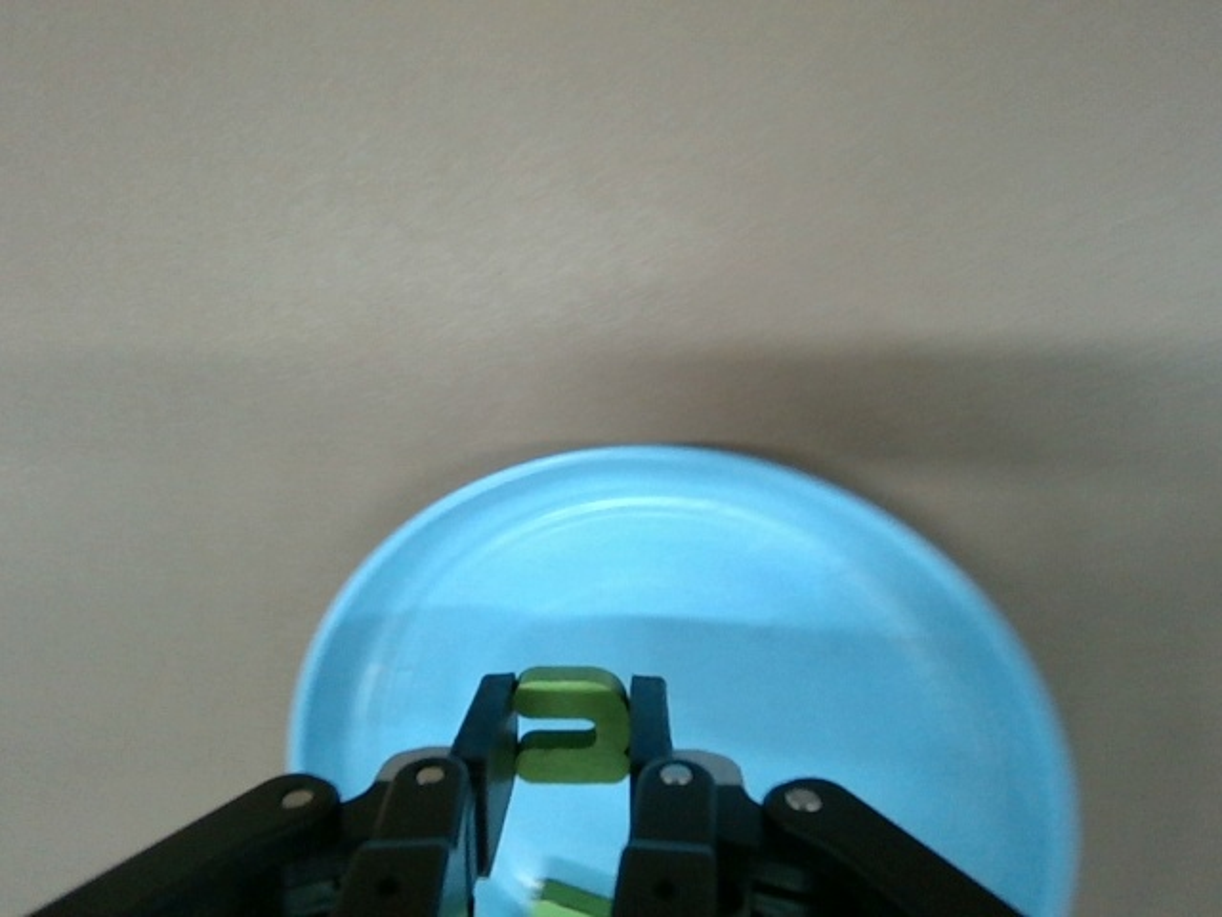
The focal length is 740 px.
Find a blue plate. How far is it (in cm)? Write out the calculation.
Pixel: (821, 644)
Edge pixels: (343, 591), (1052, 713)
Span in pixels = √((1052 - 343)² + (713 - 591)²) = 719 px
Actual span ≈ 17.2 cm
Depth = focal length · actual span / span in pixels = 740 · 17.2 / 719 = 17.7 cm
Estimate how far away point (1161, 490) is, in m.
0.180
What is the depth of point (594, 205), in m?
0.189
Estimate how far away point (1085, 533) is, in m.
0.185
